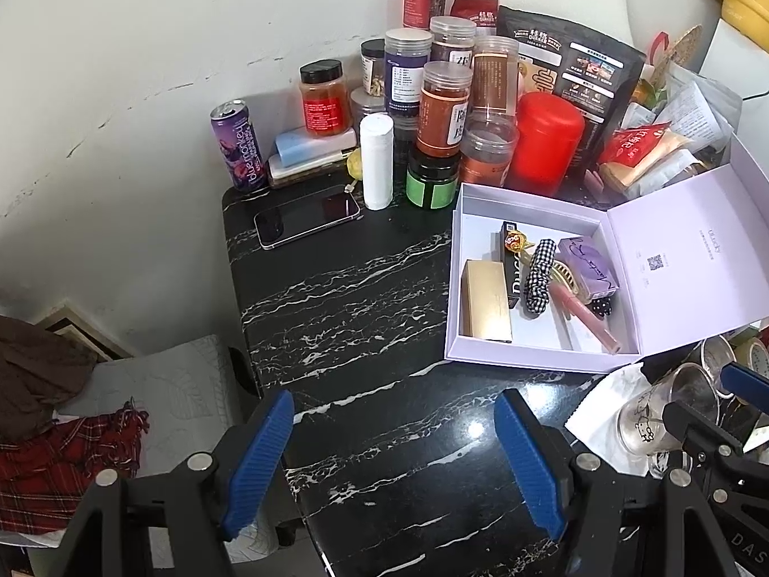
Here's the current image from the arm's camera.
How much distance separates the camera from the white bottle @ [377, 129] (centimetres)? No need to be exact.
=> 37 centimetres.
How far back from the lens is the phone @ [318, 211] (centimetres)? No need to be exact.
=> 47 centimetres.
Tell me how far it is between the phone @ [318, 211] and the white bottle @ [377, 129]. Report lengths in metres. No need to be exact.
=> 0.15 metres.
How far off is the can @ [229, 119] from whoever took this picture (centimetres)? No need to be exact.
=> 38 centimetres.
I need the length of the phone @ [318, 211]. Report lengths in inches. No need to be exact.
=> 6 inches.
